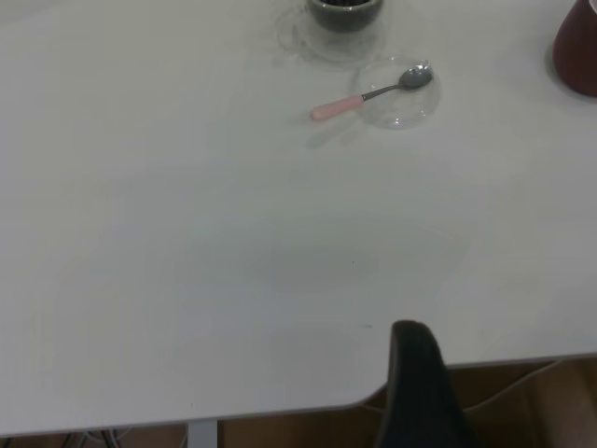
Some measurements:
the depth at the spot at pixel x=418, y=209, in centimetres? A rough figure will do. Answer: 52
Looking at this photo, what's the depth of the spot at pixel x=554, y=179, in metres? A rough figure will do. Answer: 0.52
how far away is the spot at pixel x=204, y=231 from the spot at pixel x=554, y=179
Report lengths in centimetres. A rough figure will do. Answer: 32
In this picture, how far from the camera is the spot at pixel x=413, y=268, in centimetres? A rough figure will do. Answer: 49
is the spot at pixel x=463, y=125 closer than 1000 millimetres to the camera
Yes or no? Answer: yes
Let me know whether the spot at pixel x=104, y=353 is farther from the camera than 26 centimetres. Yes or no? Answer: yes
